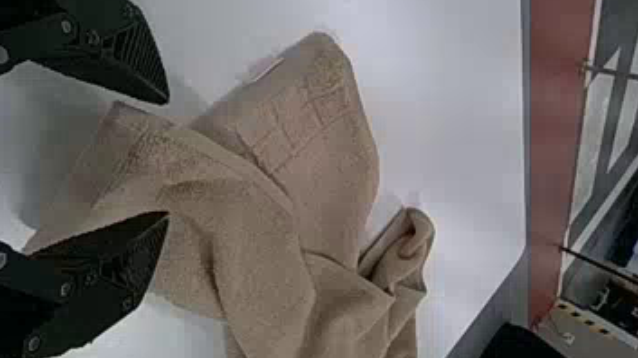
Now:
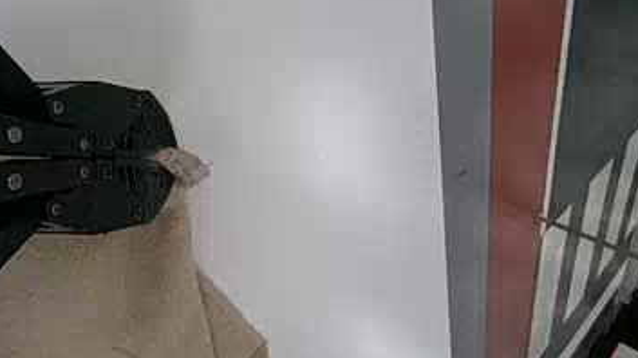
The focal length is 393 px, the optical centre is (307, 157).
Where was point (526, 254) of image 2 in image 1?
[570, 109]
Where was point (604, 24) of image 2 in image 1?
out of view
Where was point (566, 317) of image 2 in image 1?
[609, 168]
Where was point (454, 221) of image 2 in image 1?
hidden
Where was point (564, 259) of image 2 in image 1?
[610, 110]
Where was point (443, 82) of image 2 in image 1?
out of view
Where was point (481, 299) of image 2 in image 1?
[524, 161]
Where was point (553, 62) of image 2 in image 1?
out of view
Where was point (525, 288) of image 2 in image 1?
[568, 145]
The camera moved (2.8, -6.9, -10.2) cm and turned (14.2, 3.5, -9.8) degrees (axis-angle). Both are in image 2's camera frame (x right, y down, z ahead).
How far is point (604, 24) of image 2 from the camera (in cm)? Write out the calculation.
Same point in image 1: out of view, so can't triangulate
Depth by eye ≈ 289.9 cm
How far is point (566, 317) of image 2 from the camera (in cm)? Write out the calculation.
Same point in image 1: (609, 168)
Lens distortion: small
With the camera's turn undone = (609, 168) rotated by (-14.2, -3.5, 9.8) degrees = (573, 316)
Shift in x = 573 − 566 = 7 px, too small to triangulate
Depth by eye ≈ 479.6 cm
